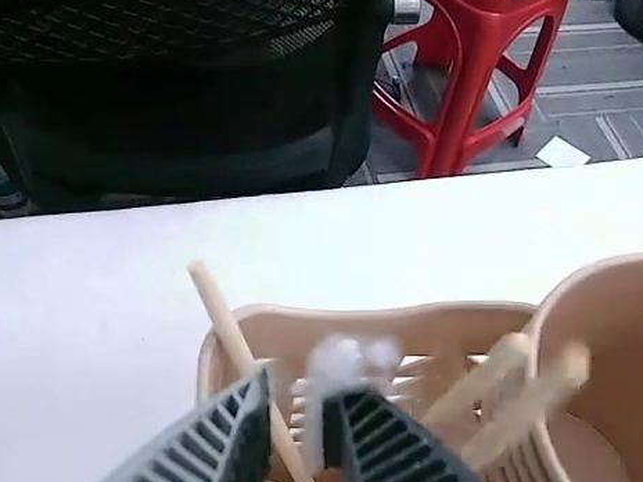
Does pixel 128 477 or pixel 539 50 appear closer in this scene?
pixel 128 477

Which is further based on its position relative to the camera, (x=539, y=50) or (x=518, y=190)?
(x=539, y=50)

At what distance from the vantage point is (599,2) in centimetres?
161.9

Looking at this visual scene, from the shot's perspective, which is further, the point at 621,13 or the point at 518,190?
the point at 621,13

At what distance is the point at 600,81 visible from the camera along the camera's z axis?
148.1 centimetres

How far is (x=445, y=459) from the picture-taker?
0.321 ft

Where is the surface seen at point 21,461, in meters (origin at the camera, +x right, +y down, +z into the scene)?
(-0.129, 0.095, 0.265)

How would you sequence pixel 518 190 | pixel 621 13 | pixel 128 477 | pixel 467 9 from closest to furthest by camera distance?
pixel 128 477
pixel 518 190
pixel 467 9
pixel 621 13

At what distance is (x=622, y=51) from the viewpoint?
5.055ft

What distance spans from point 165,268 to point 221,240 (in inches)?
1.29

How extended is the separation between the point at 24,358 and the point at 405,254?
0.197 meters

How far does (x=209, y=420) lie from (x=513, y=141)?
1344 millimetres

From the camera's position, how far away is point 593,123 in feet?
4.633

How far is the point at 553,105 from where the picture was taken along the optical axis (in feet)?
4.672

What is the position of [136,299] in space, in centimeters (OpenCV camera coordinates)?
(-9.2, 2.9, 30.8)

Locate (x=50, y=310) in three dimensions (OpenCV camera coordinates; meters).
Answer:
(-0.131, 0.034, 0.300)

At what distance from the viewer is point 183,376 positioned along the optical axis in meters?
0.293

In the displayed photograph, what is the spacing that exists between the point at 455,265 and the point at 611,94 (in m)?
1.303

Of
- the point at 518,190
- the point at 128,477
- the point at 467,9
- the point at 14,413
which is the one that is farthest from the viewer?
the point at 467,9

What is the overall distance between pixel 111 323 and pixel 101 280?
0.078 ft

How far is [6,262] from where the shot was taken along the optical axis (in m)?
0.307

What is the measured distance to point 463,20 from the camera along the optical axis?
3.451ft
